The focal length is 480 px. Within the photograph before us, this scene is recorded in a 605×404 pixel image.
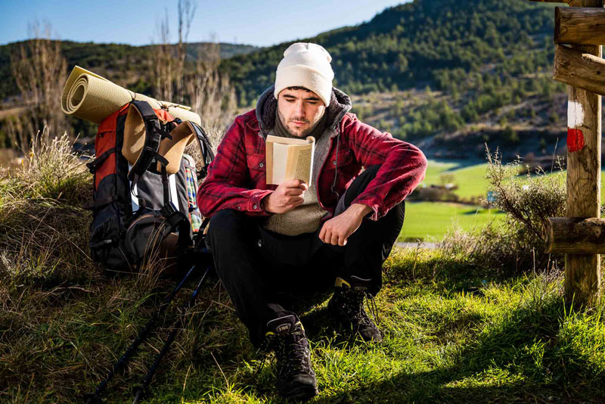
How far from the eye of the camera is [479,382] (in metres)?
2.09

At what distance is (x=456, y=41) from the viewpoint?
55406 mm

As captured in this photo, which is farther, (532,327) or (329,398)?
(532,327)

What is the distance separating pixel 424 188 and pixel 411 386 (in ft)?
52.3

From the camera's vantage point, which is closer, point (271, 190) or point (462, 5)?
point (271, 190)

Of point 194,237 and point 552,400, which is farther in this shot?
point 194,237

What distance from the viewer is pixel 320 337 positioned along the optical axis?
2.48 meters

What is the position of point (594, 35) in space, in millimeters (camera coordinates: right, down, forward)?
(1426, -812, 2324)

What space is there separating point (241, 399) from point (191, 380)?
31 cm

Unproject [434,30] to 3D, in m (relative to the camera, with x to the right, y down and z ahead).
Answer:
(16.44, -21.34, 59.22)

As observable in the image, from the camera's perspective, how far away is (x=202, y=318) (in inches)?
101

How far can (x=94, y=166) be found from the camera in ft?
10.5

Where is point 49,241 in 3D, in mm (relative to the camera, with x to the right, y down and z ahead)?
(-1787, 280, 3357)

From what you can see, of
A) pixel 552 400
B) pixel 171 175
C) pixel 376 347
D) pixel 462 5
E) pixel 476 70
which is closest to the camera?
pixel 552 400

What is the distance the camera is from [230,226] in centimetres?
214

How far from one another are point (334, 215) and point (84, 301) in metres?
1.65

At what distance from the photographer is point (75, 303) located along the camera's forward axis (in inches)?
112

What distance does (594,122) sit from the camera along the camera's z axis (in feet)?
8.01

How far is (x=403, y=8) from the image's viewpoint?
6812 centimetres

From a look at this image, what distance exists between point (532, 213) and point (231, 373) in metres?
2.58

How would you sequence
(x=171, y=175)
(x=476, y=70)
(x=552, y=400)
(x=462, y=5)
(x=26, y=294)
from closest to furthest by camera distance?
1. (x=552, y=400)
2. (x=26, y=294)
3. (x=171, y=175)
4. (x=476, y=70)
5. (x=462, y=5)

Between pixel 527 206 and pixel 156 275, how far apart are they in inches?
106

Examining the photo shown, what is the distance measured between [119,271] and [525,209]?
2.92m
